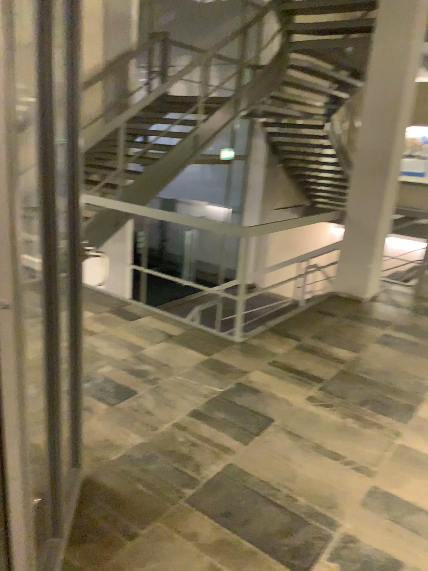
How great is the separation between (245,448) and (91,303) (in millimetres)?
2228

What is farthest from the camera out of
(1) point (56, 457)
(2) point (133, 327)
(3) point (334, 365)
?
(2) point (133, 327)

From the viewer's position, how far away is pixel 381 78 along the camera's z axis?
4434 millimetres

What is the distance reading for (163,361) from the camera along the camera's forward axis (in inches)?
129

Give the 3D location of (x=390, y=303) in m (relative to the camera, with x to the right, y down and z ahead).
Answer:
(1.83, 0.25, 4.91)

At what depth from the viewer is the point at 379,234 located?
16.1 feet

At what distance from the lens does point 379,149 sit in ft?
15.2

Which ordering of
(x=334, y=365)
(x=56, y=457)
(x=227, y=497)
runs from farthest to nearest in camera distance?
(x=334, y=365) → (x=227, y=497) → (x=56, y=457)

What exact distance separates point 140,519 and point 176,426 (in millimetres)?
688

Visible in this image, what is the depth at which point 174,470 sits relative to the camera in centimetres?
219

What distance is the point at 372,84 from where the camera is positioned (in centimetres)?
447

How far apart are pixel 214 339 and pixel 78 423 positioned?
6.34ft

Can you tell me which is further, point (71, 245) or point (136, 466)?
point (136, 466)

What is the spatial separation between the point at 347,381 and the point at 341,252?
6.58 feet

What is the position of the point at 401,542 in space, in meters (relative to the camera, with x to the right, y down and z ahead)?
(0.75, 1.05, 1.89)

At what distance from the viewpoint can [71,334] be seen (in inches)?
62.6

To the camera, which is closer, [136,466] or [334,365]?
[136,466]

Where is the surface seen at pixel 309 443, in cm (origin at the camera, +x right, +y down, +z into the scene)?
(50, 86, 247)

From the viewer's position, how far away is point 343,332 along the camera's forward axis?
406 cm

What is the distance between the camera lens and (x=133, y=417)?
8.48ft

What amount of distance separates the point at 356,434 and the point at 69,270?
1876mm

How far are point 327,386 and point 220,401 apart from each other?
2.49 feet

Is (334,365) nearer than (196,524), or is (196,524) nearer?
(196,524)
